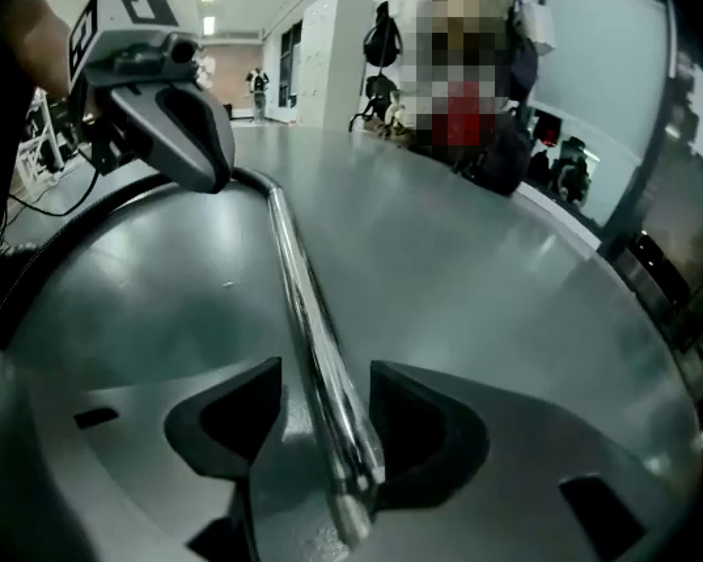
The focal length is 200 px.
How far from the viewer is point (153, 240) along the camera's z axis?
217mm

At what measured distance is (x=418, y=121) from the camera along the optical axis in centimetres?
105.7

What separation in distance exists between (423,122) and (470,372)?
140.1 cm

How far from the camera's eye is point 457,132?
2.902ft

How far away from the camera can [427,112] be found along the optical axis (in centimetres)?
99.3

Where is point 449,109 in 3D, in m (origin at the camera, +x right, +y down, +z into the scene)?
(0.609, -0.967, 0.874)

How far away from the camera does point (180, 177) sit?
0.301 feet

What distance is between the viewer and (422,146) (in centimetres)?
114.3

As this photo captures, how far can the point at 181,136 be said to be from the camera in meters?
0.081

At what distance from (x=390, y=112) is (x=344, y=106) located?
34.84 inches

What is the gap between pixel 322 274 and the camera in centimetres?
26.2

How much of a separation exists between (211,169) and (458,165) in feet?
4.013

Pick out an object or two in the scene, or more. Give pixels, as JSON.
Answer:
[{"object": "wand", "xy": [301, 317]}]

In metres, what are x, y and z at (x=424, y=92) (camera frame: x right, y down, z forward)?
(0.544, -1.238, 0.984)
